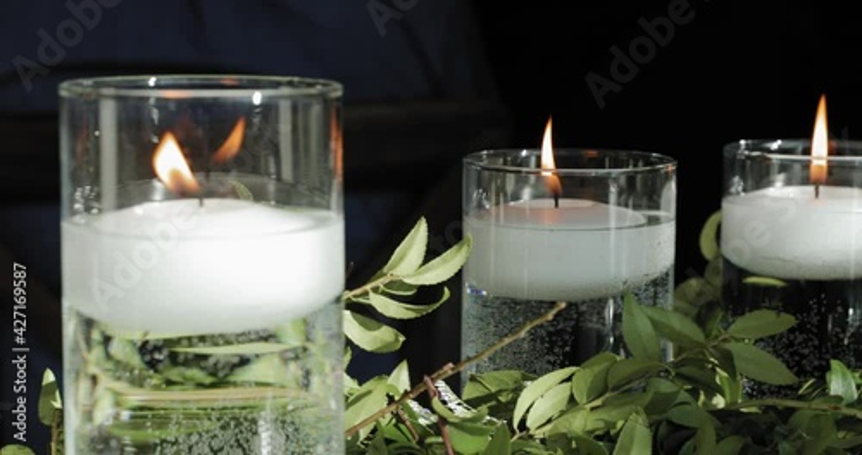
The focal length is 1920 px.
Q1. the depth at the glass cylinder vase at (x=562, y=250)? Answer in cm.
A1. ~70.0 cm.

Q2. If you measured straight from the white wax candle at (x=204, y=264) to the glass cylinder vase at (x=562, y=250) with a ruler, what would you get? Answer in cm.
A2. ~19.6 cm.

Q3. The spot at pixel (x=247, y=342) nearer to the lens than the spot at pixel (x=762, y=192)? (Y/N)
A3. Y.

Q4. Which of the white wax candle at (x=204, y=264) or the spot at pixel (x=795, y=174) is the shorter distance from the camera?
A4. The white wax candle at (x=204, y=264).

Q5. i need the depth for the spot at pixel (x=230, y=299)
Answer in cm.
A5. ~54.2 cm.

